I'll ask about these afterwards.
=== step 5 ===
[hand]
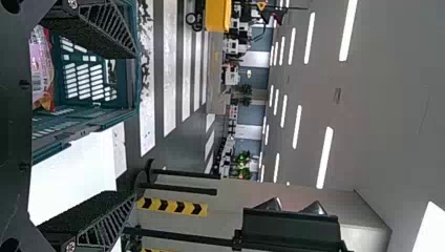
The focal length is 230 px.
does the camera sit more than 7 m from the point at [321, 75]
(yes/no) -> No.
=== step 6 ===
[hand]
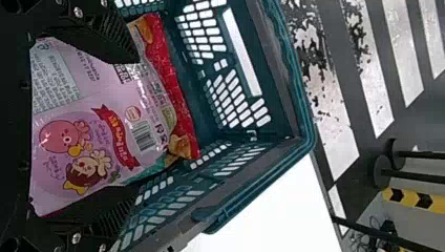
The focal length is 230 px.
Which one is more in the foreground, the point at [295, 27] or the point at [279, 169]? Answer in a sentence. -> Weighing the point at [295, 27] against the point at [279, 169] for camera distance, the nearer is the point at [279, 169].
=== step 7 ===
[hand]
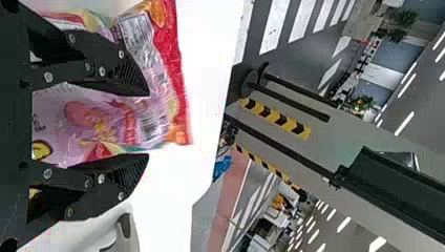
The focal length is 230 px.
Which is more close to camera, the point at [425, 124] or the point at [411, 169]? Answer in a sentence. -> Between the point at [425, 124] and the point at [411, 169], the one closer to the camera is the point at [411, 169].
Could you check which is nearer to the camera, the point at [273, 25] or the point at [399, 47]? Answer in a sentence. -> Of the point at [273, 25] and the point at [399, 47], the camera is closer to the point at [273, 25].
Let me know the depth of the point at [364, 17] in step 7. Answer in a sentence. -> In camera coordinates, the point at [364, 17] in step 7 has a depth of 5.86 m.
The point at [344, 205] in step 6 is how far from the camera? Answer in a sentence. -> The point at [344, 205] in step 6 has a depth from the camera of 1.78 m.
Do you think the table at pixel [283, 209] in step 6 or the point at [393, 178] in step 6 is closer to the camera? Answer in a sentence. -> Measured from the camera, the closer of the table at pixel [283, 209] in step 6 and the point at [393, 178] in step 6 is the table at pixel [283, 209] in step 6.
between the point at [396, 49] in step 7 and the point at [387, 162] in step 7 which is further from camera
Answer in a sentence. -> As for the point at [396, 49] in step 7 and the point at [387, 162] in step 7, the farther away is the point at [396, 49] in step 7.
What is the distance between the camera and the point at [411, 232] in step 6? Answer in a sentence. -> Relative to the camera, the point at [411, 232] in step 6 sits at a depth of 2.00 m.
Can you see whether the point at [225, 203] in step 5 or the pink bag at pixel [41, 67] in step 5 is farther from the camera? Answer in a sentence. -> For the point at [225, 203] in step 5 versus the pink bag at pixel [41, 67] in step 5, the deeper object is the point at [225, 203] in step 5.
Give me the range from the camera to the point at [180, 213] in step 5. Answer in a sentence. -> The point at [180, 213] in step 5 is at a depth of 2.48 m.
